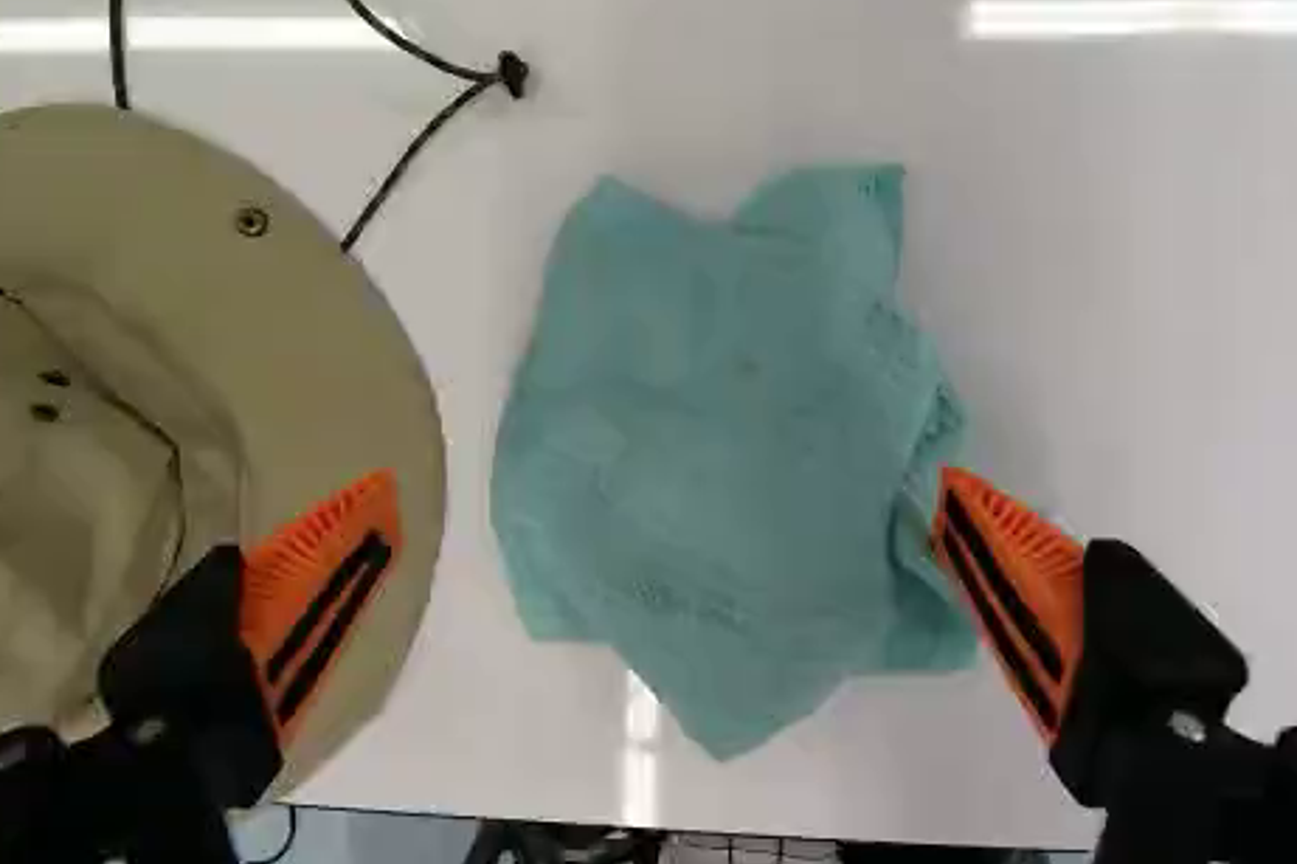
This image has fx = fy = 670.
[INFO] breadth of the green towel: 0.177 metres
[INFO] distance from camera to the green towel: 0.237 metres
